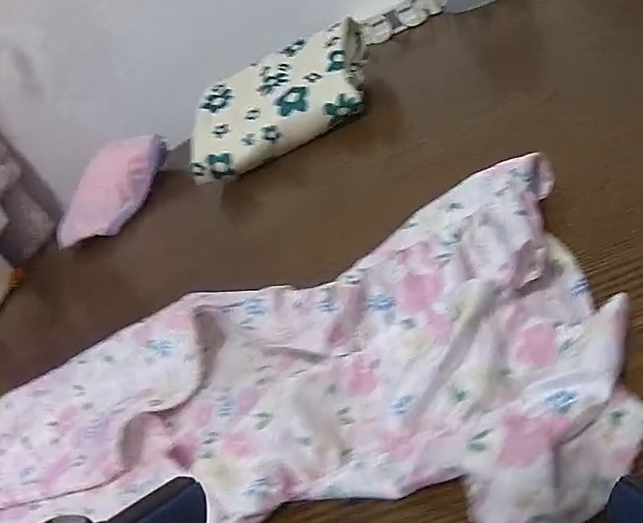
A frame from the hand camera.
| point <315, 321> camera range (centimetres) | 29.2 |
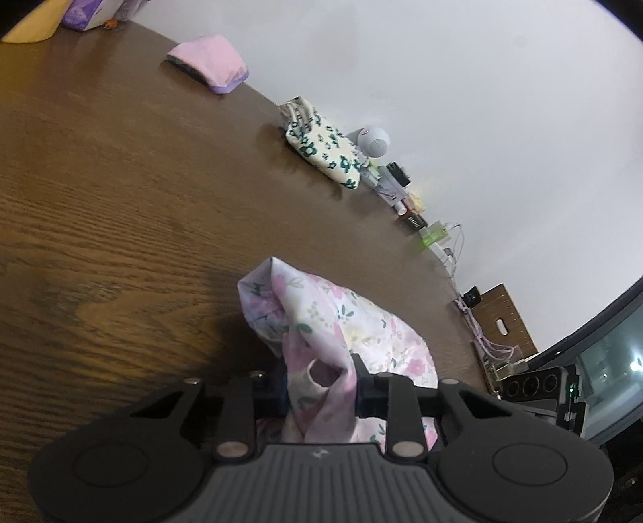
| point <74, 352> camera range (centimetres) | 8.2 |
